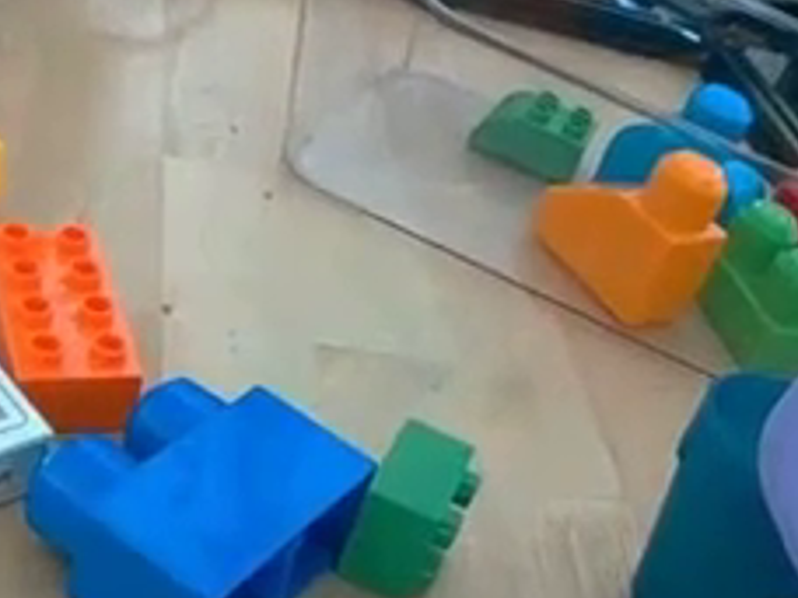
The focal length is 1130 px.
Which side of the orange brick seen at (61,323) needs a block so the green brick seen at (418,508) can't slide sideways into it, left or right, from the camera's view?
right

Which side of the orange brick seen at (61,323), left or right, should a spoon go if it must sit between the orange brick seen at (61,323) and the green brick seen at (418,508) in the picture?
right

